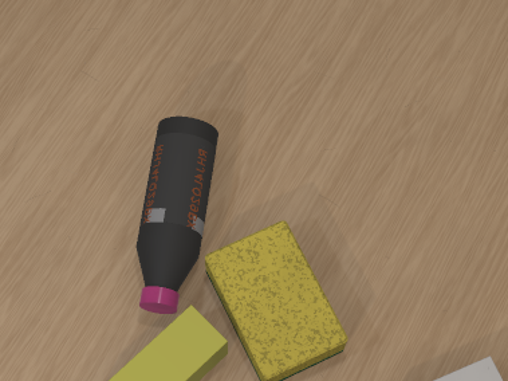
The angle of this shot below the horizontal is 67 degrees.
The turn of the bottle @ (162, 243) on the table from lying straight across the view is 82 degrees.
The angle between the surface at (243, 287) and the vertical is 90 degrees.
